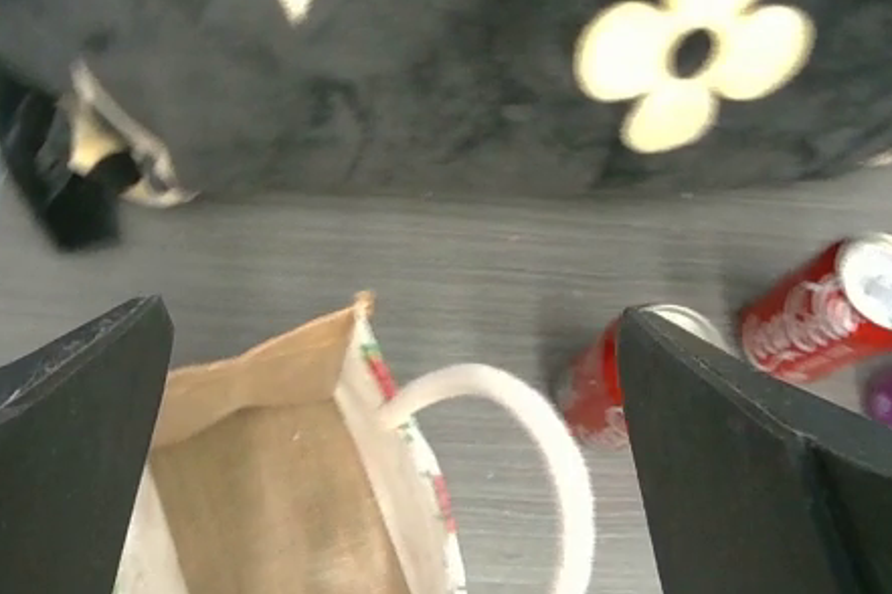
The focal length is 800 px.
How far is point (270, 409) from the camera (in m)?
0.477
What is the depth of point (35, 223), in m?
0.512
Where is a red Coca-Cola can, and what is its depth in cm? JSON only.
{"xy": [858, 298], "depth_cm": 41.0}
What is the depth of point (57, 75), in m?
0.451
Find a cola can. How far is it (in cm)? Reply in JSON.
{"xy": [589, 388], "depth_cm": 42.3}
